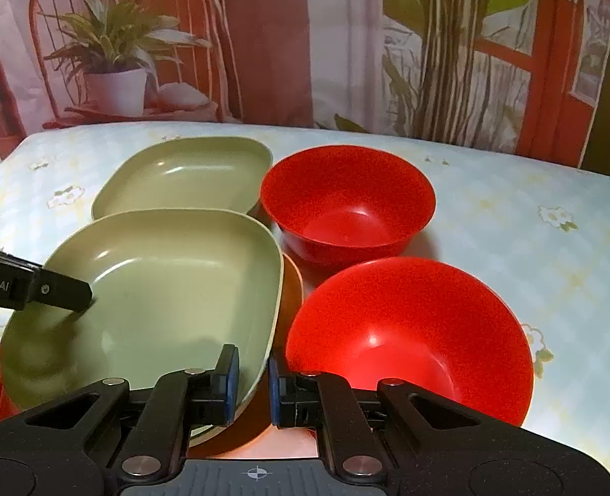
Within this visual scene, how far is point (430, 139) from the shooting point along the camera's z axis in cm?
48.6

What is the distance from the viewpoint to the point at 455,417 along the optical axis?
2.89 inches

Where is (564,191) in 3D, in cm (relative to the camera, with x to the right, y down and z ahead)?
(29.8, -6.7, 35.1)

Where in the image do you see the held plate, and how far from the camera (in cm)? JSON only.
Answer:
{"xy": [160, 298], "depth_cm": 19.1}

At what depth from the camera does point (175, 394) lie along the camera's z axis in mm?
80

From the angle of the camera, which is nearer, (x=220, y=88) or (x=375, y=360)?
(x=375, y=360)

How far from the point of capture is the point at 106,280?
19.6 centimetres

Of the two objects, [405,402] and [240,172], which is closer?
[405,402]

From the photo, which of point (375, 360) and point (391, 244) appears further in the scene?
point (391, 244)

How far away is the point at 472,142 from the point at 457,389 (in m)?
0.380

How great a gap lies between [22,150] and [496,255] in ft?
2.189

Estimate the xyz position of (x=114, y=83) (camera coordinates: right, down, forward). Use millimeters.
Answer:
(-311, -286, 538)

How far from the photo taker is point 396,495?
0.162 feet

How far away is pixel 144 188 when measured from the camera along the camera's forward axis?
337mm

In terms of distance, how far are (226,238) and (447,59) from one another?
1.240 ft

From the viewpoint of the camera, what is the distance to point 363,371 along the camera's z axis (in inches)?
7.77

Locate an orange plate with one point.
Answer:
(293,283)

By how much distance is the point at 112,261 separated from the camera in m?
0.201

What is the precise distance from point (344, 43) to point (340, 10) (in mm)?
46
